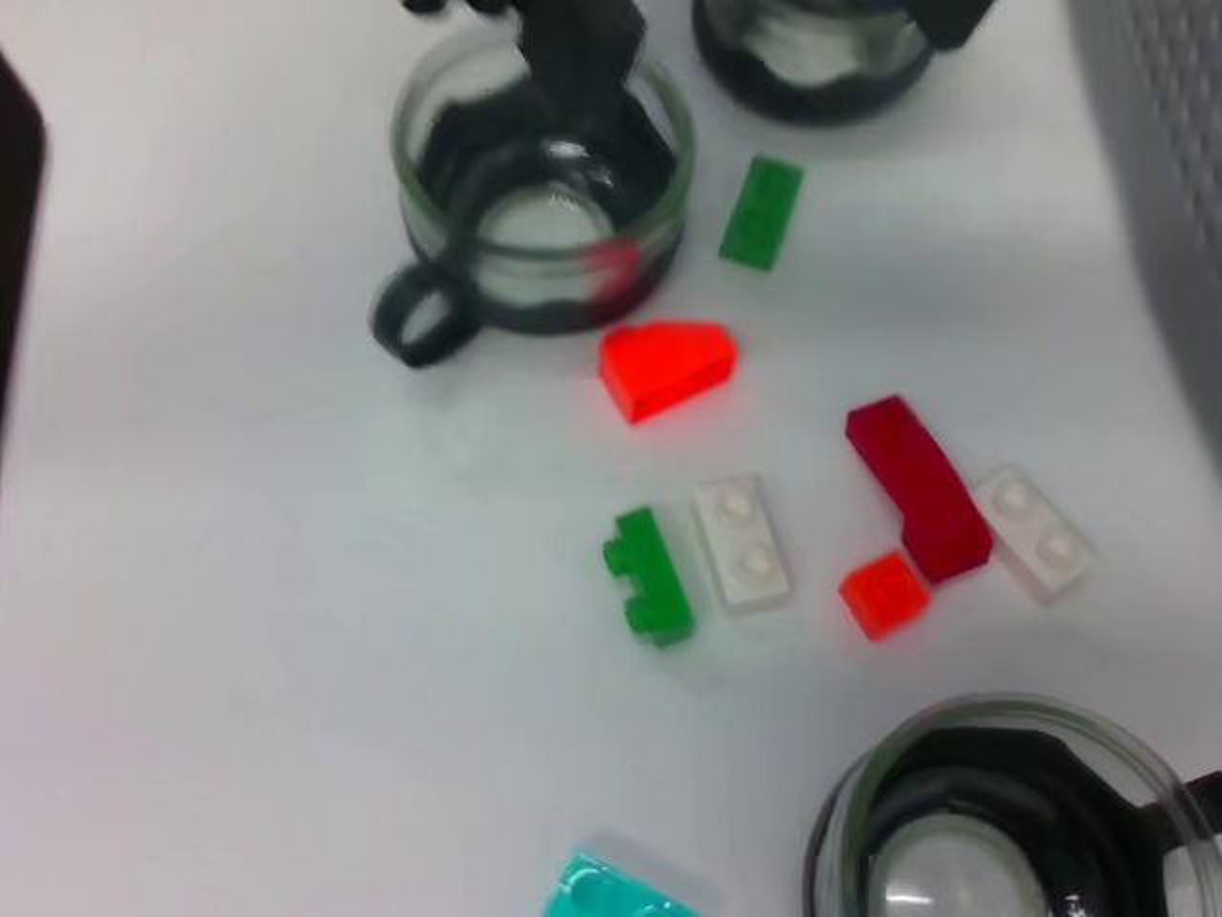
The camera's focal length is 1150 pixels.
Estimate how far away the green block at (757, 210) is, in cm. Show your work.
Physical size ≈ 1.5 cm
Opposite edges: (737, 204), (787, 221)
Apparent size = √((787 − 737)² + (221 − 204)²) = 53 px
Distance = focal length × physical size ÷ apparent size = 1150 × 1.5 ÷ 53 = 32.5 cm
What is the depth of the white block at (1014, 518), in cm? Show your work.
Physical size ≈ 3.2 cm
Opposite edges: (981, 483), (1074, 581)
Apparent size = √((1074 − 981)² + (581 − 483)²) = 135 px
Distance = focal length × physical size ÷ apparent size = 1150 × 3.2 ÷ 135 = 27.3 cm
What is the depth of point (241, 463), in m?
0.299
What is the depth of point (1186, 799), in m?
0.237
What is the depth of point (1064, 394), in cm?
31.6
